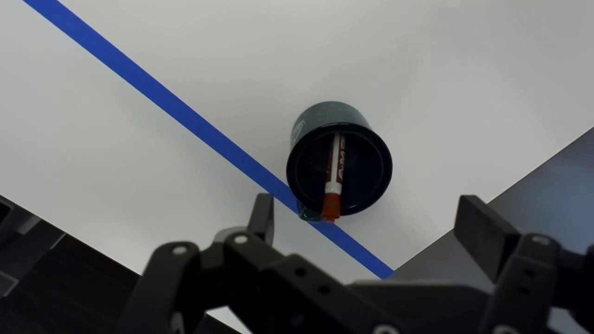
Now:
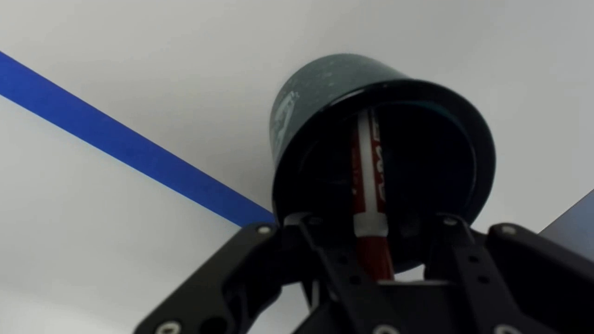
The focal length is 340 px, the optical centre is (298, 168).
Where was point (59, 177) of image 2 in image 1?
[177, 152]
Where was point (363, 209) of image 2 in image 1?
[329, 180]
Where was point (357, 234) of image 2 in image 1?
[326, 191]
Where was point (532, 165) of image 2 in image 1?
[452, 175]
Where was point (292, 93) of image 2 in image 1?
[302, 121]
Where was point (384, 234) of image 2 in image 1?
[339, 193]
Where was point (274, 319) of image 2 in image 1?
hidden
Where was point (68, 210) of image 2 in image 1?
[178, 171]
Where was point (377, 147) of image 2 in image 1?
[342, 151]
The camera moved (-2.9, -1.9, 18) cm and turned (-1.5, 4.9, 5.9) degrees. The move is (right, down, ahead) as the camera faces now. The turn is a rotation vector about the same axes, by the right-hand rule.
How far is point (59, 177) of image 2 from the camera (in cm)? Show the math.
Same point in image 1: (177, 152)
Lens distortion: small
With the camera's turn undone = (177, 152) rotated by (1.5, -4.9, -5.9) degrees = (141, 157)
Parallax in x = 141 - 59 = 82 px
Pixels from centre = 141 - 298 = -157 px
Depth = (focal length × move right - pixels from centre × move ahead) / parallax = (340 × (-2.9) - (-157) × 18) / 82 = (-986 - (-2826)) / 82 = 1840 / 82 = 22.4 cm
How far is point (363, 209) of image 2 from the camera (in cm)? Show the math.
Same point in image 1: (329, 180)
Lens distortion: small
With the camera's turn undone = (329, 180) rotated by (1.5, -4.9, -5.9) degrees = (300, 169)
Parallax in x = 300 - 363 = -63 px
Pixels from centre = 300 - 298 = 2 px
Depth = (focal length × move right - pixels from centre × move ahead) / parallax = (340 × (-2.9) - 2 × 18) / (-63) = (-986 - 36) / (-63) = -1022 / (-63) = 16.2 cm
